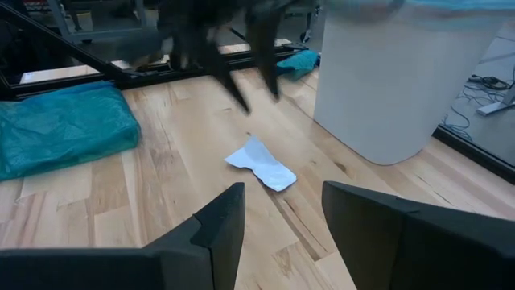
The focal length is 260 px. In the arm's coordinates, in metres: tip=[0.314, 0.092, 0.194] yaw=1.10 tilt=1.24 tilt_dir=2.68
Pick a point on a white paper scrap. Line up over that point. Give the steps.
White paper scrap: pixel (261, 165)
Spot straight below the gripper: below the picture
Error right in the picture ≈ -0.009 m
Error up in the picture ≈ 0.232 m
Picture right, in the arm's axes = (cos(yaw), sin(yaw)) = (cos(1.10), sin(1.10)) = (0.454, 0.891)
Picture up, in the arm's axes = (-sin(yaw), cos(yaw)) = (-0.891, 0.454)
Move = error right × picture right + error up × picture up = -0.009 × (0.454, 0.891) + 0.232 × (-0.891, 0.454) = (-0.211, 0.097) m
New position = tip + move = (0.314, 0.092) + (-0.211, 0.097) = (0.103, 0.189) m
Distance to move = √((-0.211)² + 0.097²) = 0.232 m
Lined up already (within 0.02 m)? 0.232 ≥ 0.02, so no
